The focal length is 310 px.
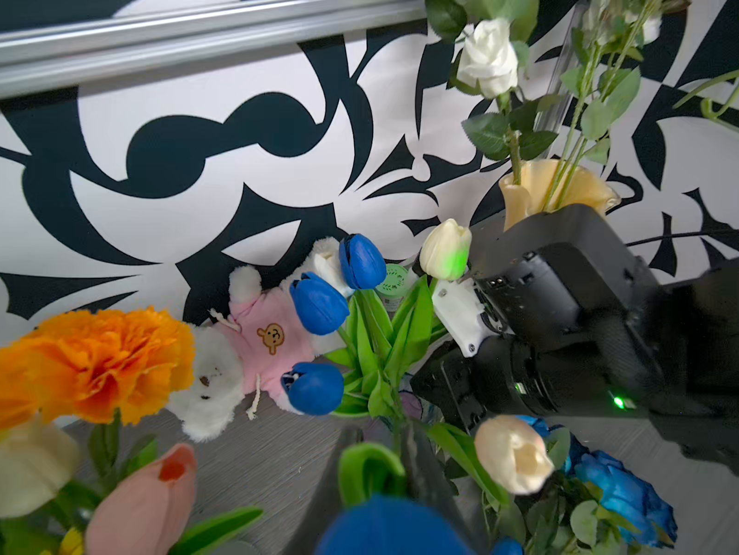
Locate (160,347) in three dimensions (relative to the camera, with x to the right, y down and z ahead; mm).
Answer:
(-99, 31, 150)

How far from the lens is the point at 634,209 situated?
0.564 metres

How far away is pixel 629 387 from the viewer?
0.142 metres

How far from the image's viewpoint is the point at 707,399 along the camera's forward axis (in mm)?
120

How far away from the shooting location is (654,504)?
12.80 inches

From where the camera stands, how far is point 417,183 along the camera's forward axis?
1.862ft

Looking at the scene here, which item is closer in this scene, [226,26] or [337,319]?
[337,319]

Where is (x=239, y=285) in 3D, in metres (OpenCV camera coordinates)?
(-0.186, 0.009, 0.451)

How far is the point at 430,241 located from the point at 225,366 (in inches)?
12.53

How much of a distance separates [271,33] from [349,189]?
23.2 centimetres

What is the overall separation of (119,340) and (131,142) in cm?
26.3

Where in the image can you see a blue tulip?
(390, 529)

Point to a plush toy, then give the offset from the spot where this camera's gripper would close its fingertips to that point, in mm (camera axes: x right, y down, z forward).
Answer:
(251, 337), offset (-166, 30, 341)

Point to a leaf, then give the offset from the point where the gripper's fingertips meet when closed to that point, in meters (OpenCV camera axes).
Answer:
[368, 465], offset (-0.002, -0.006, -0.022)

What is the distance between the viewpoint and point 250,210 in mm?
424

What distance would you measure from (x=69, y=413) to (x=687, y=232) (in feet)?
2.523

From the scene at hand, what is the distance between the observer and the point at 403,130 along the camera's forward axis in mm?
483

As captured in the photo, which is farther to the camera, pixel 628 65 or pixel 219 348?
pixel 628 65

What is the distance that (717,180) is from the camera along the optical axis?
1.496 ft

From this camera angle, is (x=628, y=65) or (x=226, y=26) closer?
(x=226, y=26)
